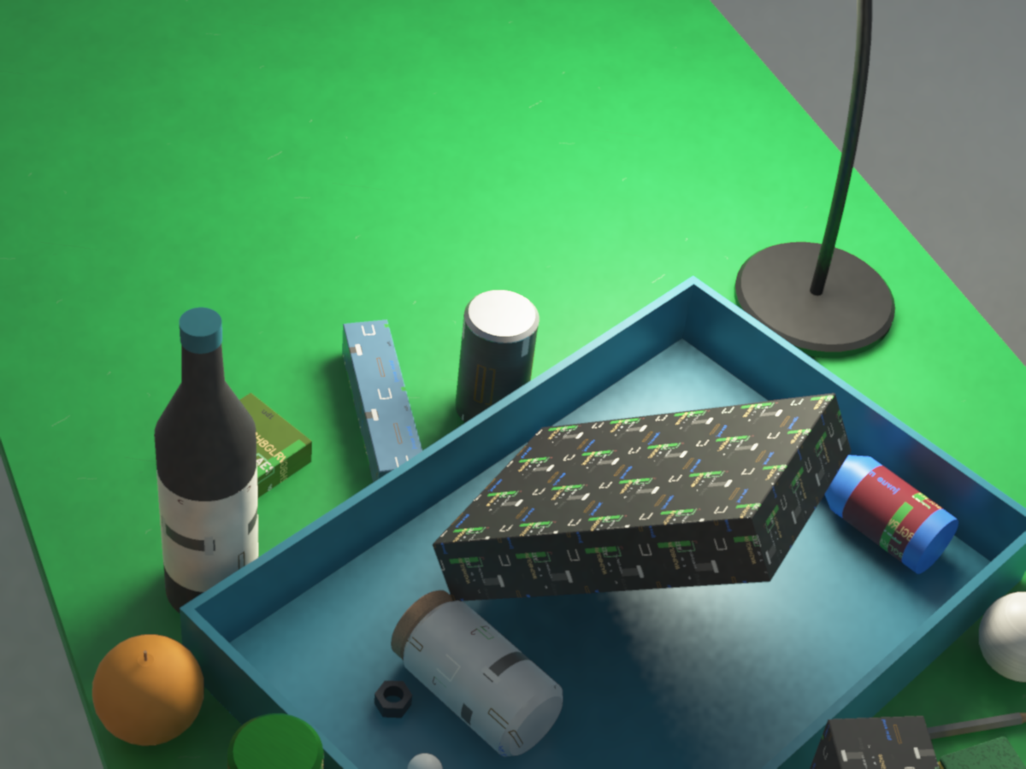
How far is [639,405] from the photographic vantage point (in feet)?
5.563

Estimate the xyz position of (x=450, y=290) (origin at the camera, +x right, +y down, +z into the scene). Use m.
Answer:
(-0.061, -0.092, 1.787)

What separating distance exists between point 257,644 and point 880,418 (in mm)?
578

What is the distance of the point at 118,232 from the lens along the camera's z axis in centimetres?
180.3

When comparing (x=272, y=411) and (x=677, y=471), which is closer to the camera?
(x=677, y=471)

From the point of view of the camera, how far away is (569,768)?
4.632ft

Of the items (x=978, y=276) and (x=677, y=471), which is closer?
(x=677, y=471)

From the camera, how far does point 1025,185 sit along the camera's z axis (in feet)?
11.519

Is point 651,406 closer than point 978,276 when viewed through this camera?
Yes

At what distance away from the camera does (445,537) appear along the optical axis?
1430 mm

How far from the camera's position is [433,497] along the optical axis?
157.9 cm

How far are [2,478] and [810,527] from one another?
155.8 cm

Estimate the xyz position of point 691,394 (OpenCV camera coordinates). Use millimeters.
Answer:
(167, 9, 1712)

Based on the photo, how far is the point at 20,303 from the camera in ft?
5.647

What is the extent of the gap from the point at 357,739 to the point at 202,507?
217mm

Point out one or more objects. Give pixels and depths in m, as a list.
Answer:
- nut (392, 690): 1.440 m

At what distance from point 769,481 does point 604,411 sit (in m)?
0.368

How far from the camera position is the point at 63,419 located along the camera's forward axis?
1.624m
